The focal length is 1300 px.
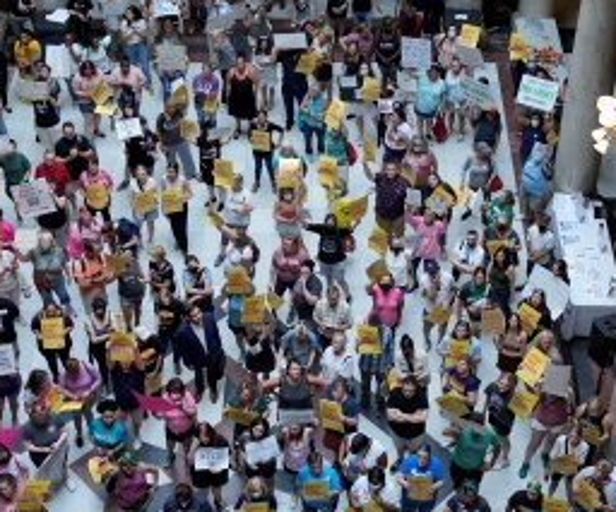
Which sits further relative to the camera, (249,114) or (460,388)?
(249,114)

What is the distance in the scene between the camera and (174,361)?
1432 cm

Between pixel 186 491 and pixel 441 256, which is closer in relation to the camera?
pixel 186 491

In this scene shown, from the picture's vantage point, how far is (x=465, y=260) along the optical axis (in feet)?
46.7

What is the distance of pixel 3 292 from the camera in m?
14.3

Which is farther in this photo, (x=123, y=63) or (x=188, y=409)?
(x=123, y=63)

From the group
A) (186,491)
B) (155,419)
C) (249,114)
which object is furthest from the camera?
(249,114)

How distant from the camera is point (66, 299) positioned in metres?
15.0

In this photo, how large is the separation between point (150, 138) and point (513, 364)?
19.2 feet

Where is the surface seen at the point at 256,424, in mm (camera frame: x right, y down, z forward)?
(-489, 1581, 12289)

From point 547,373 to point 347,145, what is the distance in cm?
445

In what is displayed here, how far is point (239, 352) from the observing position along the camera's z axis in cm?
1475

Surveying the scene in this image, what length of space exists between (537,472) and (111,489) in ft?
14.3

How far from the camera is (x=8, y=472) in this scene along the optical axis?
12357 millimetres

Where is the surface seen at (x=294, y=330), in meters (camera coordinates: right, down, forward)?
(-0.14, 0.77, 13.44)

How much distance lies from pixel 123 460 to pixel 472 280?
455 centimetres

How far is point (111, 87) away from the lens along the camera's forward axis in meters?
17.1

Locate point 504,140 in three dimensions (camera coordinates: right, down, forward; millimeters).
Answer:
(2672, -1578, 17674)

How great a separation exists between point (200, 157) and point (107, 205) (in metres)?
1.57

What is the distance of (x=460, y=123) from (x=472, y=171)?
2.16m

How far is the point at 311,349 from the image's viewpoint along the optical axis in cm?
1340

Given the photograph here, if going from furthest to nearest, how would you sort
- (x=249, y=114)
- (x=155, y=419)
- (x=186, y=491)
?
(x=249, y=114) → (x=155, y=419) → (x=186, y=491)

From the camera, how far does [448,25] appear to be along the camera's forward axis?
19679mm
